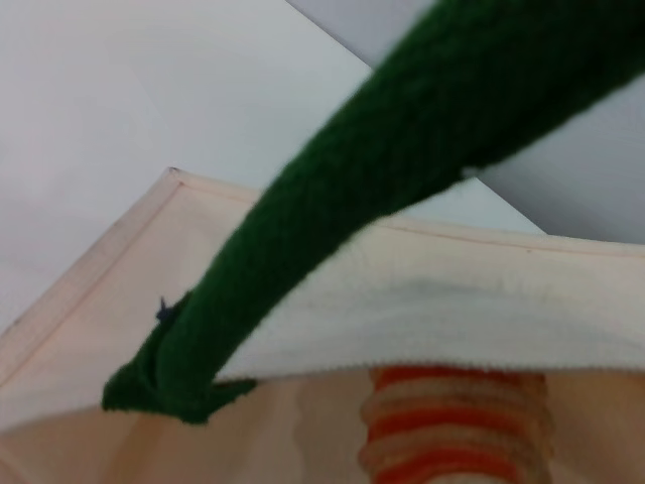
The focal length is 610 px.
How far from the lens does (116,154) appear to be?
0.41 metres

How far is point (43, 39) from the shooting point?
19.45 inches

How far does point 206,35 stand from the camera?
54.3cm

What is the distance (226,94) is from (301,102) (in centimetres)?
6.0

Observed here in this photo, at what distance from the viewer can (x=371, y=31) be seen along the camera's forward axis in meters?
0.55

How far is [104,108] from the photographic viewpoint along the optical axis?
1.452 ft

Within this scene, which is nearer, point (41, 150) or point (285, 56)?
point (41, 150)

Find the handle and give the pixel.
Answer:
(332, 243)

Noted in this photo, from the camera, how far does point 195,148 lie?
1.399ft

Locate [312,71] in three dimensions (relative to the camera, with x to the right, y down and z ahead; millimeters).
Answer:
(-14, -150, 532)

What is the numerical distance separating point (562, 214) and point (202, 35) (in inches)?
13.34

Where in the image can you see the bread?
[453,434]

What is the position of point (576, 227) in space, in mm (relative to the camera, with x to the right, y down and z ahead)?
(177, -11, 441)

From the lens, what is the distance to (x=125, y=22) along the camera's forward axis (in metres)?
0.53

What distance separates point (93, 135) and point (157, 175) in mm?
60

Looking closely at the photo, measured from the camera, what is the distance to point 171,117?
17.60 inches

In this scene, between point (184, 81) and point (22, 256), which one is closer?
point (22, 256)

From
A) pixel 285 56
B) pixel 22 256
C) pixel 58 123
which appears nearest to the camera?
pixel 22 256

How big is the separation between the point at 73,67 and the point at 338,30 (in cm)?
24.3
